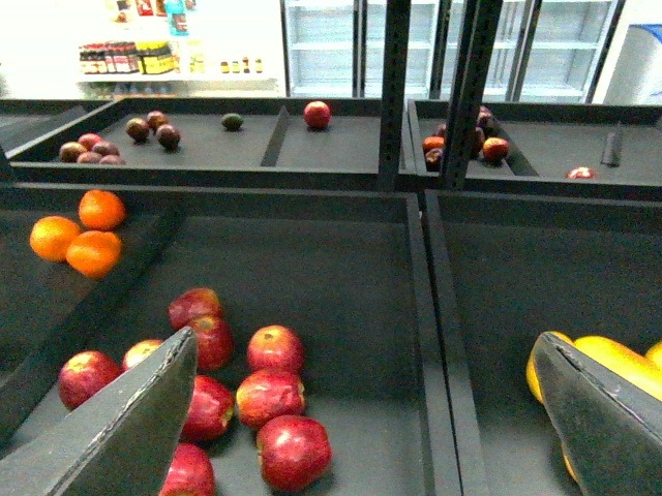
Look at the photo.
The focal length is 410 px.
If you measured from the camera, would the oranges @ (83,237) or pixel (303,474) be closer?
pixel (303,474)
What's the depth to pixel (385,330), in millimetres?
666 millimetres
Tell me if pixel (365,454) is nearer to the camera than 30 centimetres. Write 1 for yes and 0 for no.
0
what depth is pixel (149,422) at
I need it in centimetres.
7.8 centimetres
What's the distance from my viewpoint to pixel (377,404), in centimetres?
54.7 centimetres
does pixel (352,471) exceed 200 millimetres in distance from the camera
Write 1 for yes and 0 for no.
1
